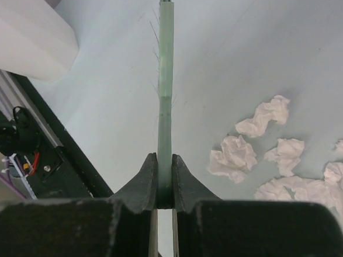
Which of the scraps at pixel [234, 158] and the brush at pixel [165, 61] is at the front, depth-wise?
brush
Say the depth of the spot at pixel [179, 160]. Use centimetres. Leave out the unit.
12.9
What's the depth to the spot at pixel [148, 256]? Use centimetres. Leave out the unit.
7.8
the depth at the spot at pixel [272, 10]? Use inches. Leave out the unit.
17.4
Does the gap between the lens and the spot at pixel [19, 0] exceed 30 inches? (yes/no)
no
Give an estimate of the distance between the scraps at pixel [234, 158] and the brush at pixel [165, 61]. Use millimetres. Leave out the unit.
297
